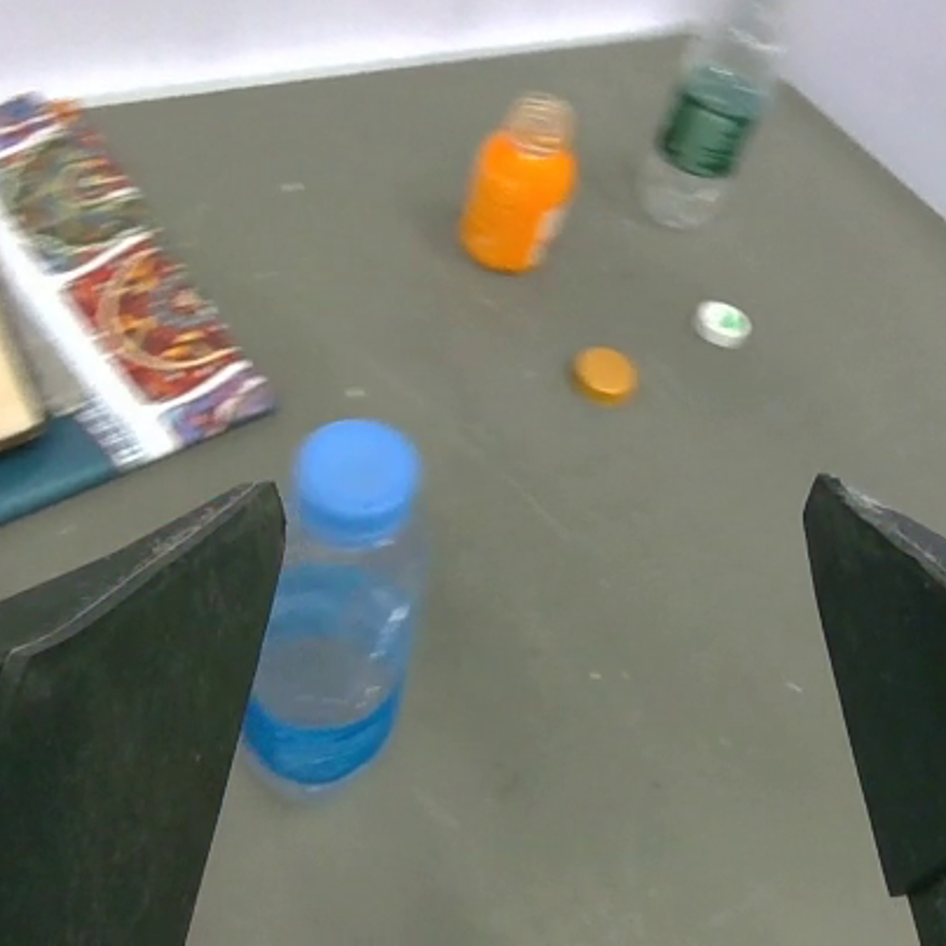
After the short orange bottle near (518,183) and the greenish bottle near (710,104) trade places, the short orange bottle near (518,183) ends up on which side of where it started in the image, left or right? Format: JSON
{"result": "right"}
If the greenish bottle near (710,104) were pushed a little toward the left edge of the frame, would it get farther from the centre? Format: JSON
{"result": "no"}
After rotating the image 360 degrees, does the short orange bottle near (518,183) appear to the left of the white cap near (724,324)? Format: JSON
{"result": "yes"}
